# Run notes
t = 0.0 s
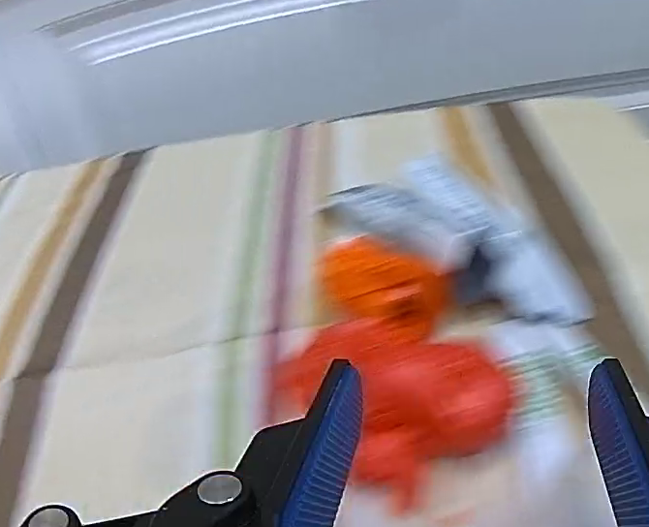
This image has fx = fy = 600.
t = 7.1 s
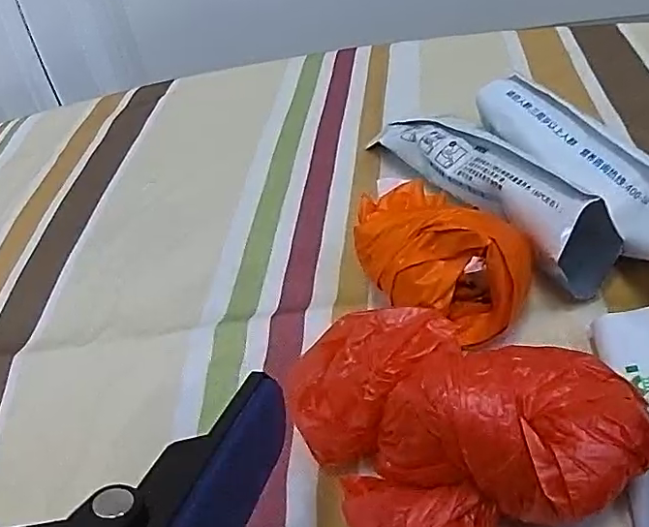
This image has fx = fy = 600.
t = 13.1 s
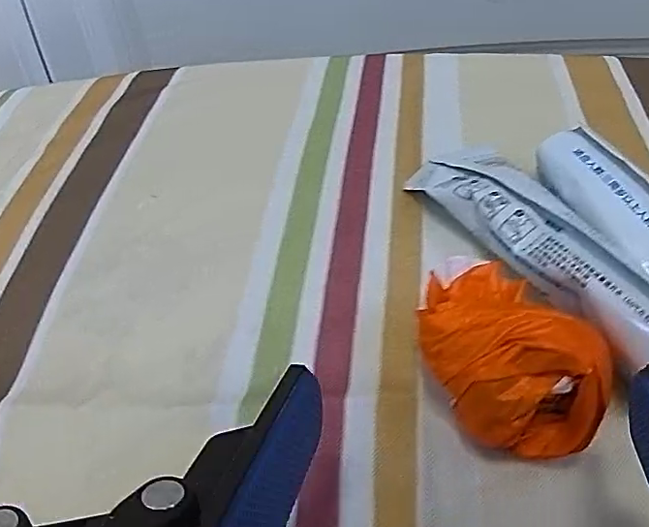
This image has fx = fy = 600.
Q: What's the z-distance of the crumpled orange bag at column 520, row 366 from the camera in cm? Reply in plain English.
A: 13.2 cm, roughly.
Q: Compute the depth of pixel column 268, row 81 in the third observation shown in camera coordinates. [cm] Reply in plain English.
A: Its depth is about 31.2 cm.
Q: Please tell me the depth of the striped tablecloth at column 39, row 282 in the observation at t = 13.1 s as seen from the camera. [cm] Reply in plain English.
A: Roughly 23.4 cm.
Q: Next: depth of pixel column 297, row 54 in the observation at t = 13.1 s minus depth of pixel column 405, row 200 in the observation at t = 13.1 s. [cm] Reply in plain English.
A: 20.6 cm farther.
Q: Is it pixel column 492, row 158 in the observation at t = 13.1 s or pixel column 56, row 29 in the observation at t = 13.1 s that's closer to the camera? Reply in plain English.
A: Pixel column 492, row 158 in the observation at t = 13.1 s is closer.
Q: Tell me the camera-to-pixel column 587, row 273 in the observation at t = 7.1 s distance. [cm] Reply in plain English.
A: Pixel column 587, row 273 in the observation at t = 7.1 s sits about 16.4 cm away.
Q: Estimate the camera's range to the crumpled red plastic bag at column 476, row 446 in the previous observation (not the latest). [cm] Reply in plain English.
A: Its depth is about 11.2 cm.
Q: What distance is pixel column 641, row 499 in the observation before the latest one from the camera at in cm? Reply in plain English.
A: Pixel column 641, row 499 in the observation before the latest one sits about 12.0 cm away.
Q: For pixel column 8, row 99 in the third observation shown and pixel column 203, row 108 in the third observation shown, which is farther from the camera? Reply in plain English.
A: It would be pixel column 8, row 99 in the third observation shown.
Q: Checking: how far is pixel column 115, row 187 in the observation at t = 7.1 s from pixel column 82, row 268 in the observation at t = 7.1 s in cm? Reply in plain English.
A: I get 5.9 cm.
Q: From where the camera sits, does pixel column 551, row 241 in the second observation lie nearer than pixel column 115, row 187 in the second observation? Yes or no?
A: Yes.
